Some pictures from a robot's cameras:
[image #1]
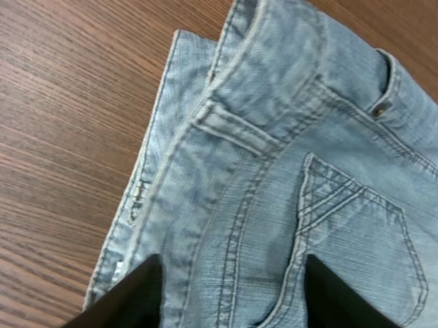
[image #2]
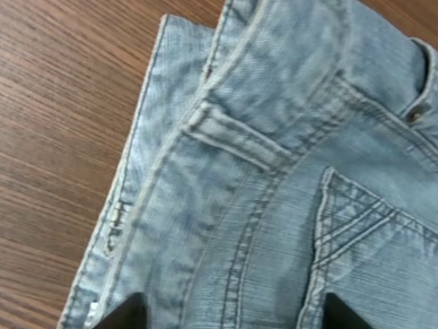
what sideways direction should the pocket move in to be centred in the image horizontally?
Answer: left
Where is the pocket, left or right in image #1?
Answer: right
